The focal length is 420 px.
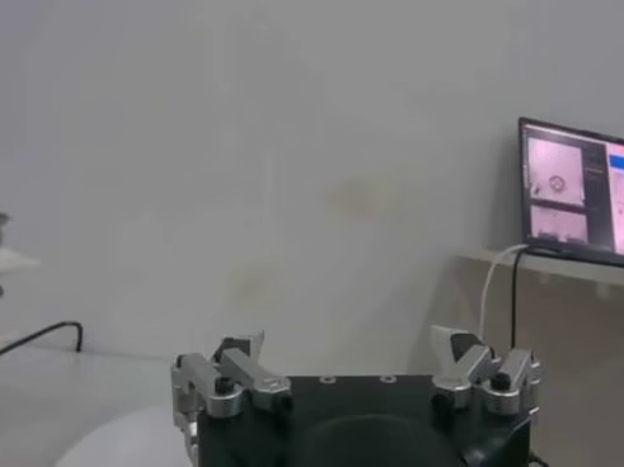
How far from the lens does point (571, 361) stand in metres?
0.716

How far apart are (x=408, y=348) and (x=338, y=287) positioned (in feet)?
0.565

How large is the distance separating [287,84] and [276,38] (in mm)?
77

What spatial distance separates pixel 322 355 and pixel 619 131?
71.0 centimetres

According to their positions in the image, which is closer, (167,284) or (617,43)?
(167,284)

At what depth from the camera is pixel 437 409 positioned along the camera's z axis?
0.484 ft

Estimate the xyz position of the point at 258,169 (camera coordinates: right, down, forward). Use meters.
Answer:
(-0.088, -0.106, 0.705)

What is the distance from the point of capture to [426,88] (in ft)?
2.412

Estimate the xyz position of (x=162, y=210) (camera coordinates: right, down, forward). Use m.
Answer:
(-0.242, -0.038, 0.691)

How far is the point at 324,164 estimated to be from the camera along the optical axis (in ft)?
2.352

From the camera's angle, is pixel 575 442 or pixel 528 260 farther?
pixel 575 442

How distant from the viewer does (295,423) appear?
0.460 feet

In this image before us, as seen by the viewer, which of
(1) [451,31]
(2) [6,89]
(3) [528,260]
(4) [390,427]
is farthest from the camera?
(1) [451,31]

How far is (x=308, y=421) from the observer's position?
5.54 inches

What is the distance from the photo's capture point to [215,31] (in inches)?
27.28

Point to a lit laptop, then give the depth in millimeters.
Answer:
(606, 197), 735 millimeters

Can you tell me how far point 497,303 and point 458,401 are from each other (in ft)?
2.134

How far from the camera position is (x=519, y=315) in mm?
714
